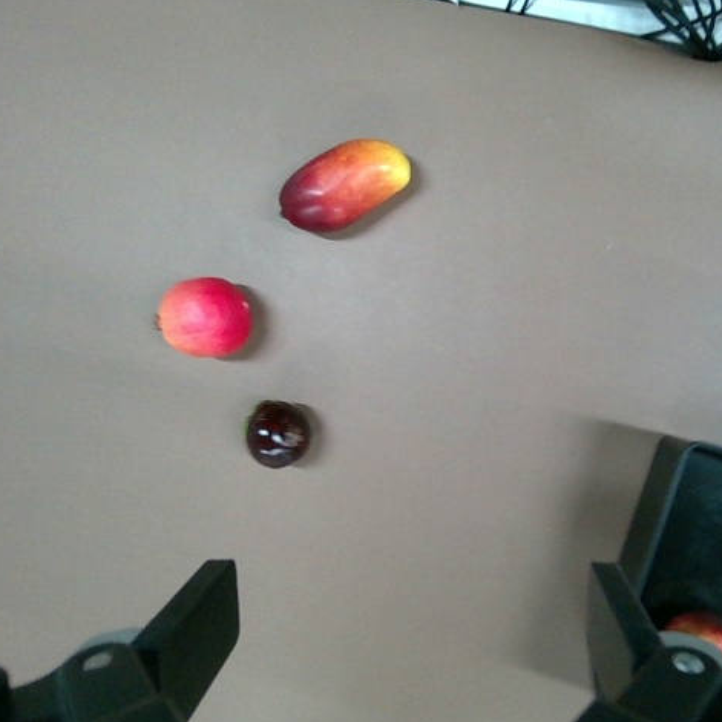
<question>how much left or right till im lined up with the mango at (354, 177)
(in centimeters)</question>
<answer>7.2cm left</answer>
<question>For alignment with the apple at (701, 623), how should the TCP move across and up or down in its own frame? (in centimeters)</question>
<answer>22.8cm right, 18.8cm down</answer>
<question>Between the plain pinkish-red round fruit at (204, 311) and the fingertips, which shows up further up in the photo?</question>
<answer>The plain pinkish-red round fruit at (204, 311)</answer>
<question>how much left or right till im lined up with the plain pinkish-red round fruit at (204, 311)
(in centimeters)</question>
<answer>20.5cm left</answer>
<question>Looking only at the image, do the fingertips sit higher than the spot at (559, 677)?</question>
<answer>Yes</answer>
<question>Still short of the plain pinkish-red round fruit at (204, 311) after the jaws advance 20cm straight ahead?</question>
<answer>Yes</answer>
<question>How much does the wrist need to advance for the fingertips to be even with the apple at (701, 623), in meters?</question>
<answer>0.332m</answer>
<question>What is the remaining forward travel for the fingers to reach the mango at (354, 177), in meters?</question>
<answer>0.367m</answer>
